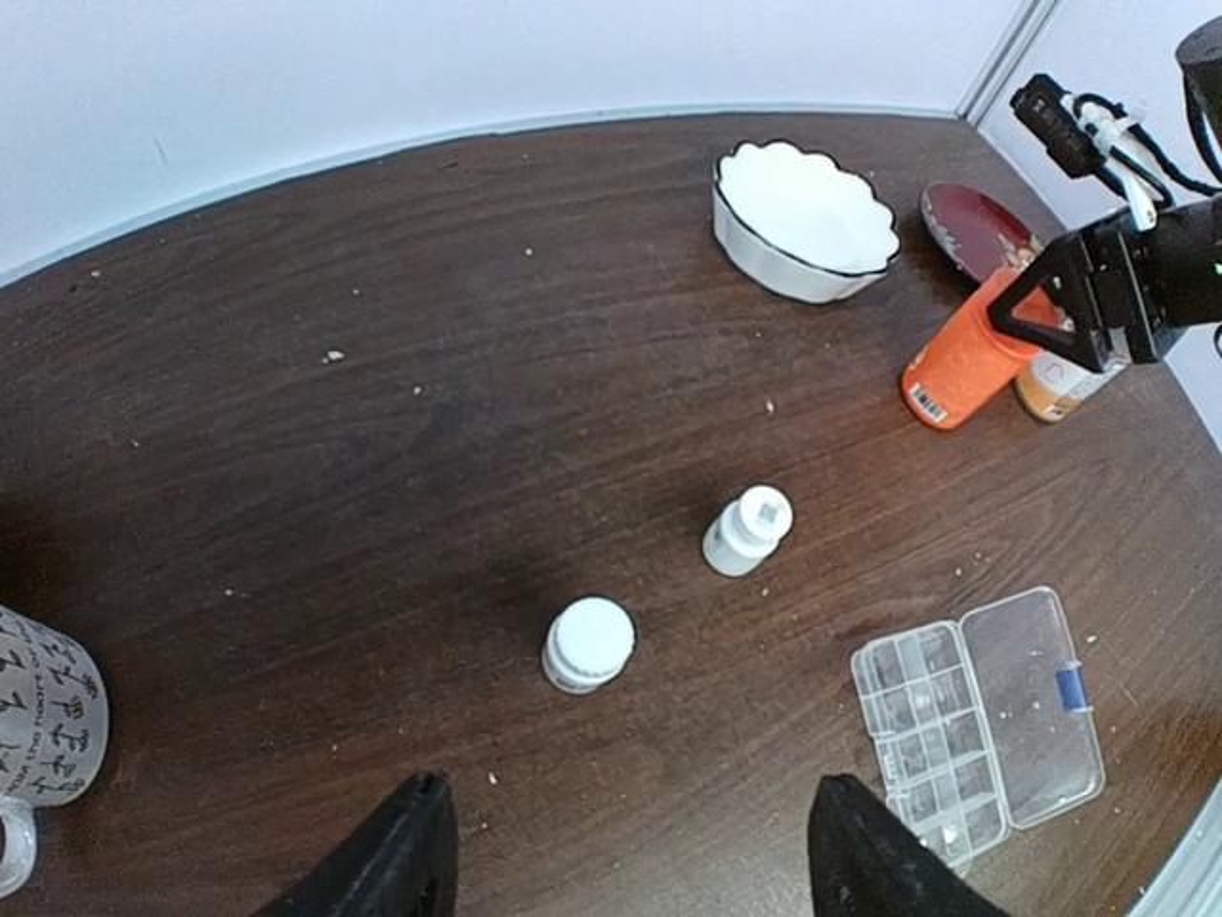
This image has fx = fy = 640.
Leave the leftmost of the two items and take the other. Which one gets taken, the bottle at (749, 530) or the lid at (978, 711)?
the lid

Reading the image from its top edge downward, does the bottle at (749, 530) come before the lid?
yes

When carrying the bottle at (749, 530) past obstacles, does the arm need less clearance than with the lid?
yes

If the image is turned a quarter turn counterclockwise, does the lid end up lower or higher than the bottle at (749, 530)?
higher

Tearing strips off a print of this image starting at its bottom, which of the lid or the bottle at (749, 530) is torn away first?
the lid

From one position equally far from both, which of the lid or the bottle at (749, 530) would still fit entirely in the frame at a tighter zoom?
the bottle

